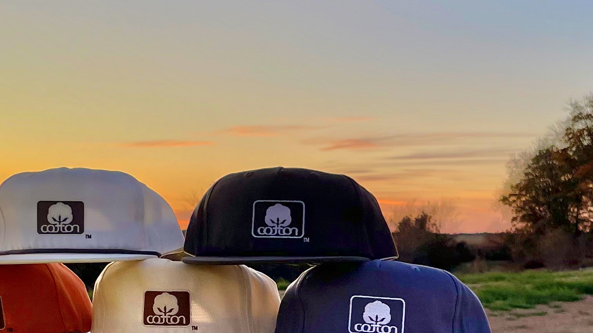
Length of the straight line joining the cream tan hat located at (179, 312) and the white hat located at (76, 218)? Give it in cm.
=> roughly 13.7 centimetres
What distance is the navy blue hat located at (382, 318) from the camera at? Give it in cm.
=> roughly 93.4 centimetres
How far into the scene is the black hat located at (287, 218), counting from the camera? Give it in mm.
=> roughly 971 millimetres
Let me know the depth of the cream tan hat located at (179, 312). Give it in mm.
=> roughly 1024 millimetres
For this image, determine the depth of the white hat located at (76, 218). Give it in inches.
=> roughly 41.8 inches
